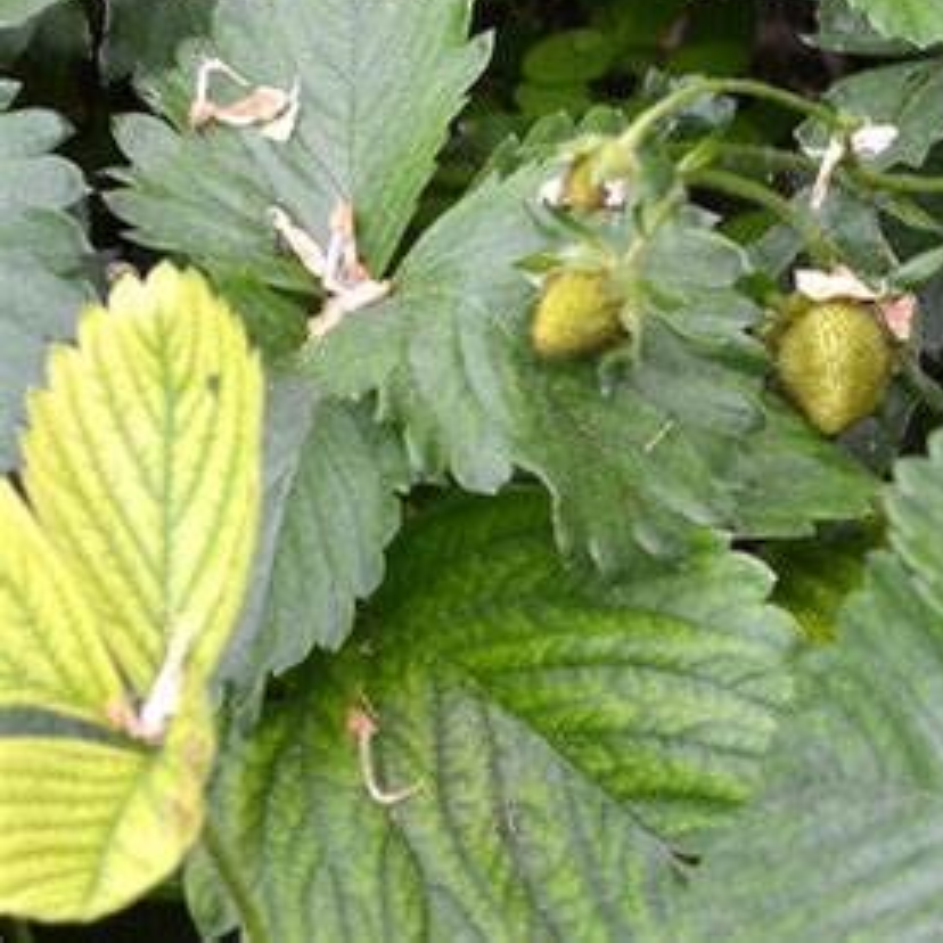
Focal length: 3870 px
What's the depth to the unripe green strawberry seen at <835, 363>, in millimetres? 581 millimetres
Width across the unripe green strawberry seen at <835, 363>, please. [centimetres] 1.8 centimetres
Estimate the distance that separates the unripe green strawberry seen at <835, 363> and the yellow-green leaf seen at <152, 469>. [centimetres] 14.0 centimetres
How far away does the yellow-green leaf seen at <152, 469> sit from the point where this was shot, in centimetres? 46.9 centimetres
